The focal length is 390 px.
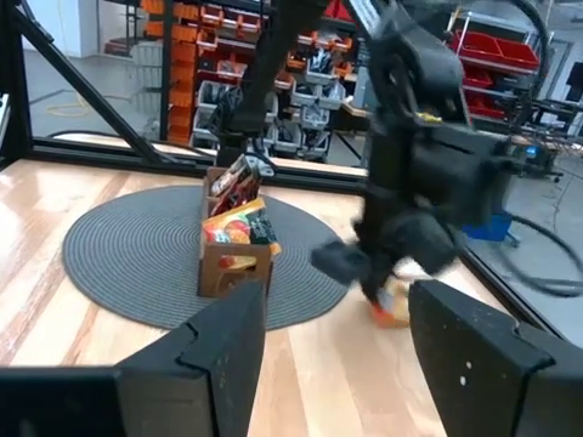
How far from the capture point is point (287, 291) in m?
0.459

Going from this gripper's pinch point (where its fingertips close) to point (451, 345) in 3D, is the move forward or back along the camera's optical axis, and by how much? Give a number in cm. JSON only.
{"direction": "back", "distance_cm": 2.9}

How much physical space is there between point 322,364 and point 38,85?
4.111 metres

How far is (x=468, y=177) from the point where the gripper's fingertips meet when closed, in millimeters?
232

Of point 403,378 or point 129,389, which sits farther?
point 403,378

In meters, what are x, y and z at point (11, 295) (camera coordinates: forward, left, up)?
(0.379, 0.268, -0.074)

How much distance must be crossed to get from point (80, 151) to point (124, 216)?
235mm

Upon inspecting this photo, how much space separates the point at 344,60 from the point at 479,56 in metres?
2.004

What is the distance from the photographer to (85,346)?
0.340 m

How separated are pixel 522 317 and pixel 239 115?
1.715ft

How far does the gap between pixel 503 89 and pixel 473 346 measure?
159.47 inches

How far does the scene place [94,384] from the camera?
0.035 m

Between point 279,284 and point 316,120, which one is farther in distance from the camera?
point 316,120

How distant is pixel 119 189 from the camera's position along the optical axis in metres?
0.618

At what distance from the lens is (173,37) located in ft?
7.090

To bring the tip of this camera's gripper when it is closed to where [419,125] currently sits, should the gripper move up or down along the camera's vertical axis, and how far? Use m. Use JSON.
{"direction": "up", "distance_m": 0.096}

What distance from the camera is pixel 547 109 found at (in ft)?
11.965

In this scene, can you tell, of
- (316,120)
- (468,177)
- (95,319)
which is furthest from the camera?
(316,120)

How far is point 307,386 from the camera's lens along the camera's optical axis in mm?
344

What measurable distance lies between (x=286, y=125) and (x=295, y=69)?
296 mm

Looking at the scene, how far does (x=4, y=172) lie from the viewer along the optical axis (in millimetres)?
602

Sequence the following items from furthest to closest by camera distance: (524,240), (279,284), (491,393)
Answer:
(524,240) > (279,284) > (491,393)

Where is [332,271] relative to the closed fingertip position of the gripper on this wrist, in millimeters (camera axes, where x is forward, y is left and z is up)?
(266, -26, -32)

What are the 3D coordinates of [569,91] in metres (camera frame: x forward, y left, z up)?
(4.148, -3.016, 1.379)

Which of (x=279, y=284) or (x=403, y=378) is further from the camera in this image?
(x=279, y=284)

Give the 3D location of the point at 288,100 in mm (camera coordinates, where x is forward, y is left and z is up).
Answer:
(2110, 15, 637)

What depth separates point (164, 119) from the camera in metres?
2.341
